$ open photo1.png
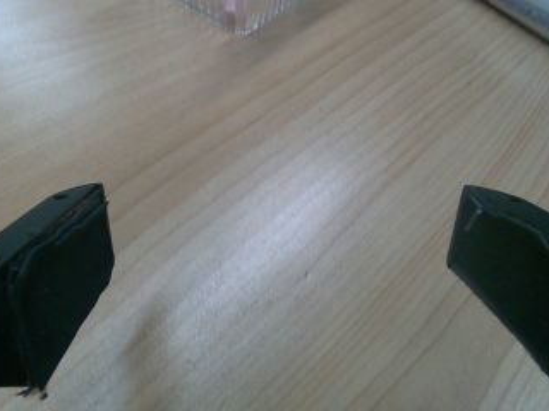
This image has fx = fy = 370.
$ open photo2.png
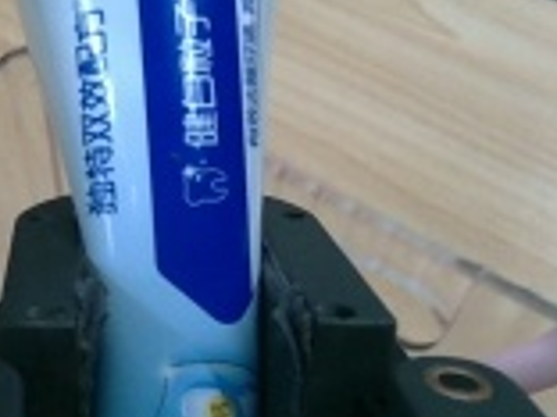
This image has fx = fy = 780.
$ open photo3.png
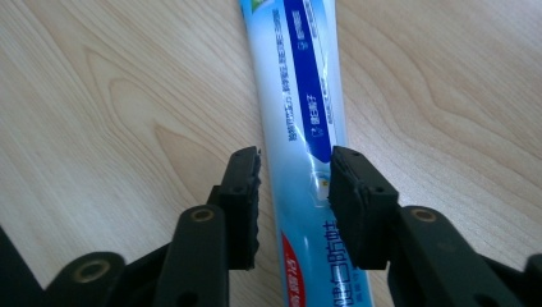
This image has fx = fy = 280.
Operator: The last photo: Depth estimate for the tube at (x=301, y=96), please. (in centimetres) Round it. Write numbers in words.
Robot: fourteen centimetres
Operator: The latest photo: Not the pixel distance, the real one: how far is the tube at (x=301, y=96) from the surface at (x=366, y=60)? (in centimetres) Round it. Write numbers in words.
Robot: five centimetres
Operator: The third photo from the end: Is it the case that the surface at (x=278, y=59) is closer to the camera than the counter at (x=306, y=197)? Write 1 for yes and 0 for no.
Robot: 0
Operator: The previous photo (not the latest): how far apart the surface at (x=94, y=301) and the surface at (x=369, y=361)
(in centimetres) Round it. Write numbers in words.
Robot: three centimetres
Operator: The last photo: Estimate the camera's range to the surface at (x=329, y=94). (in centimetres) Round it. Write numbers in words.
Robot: fourteen centimetres
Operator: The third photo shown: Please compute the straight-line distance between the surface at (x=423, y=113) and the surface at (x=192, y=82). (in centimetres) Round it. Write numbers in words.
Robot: fourteen centimetres
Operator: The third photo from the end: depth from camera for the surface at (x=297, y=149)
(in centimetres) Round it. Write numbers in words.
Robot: seventeen centimetres
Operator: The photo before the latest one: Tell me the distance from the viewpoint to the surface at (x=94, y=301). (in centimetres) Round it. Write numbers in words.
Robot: eight centimetres
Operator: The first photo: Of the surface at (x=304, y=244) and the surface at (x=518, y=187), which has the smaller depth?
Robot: the surface at (x=304, y=244)
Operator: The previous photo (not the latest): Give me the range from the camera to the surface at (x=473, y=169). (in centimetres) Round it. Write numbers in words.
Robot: twenty-eight centimetres
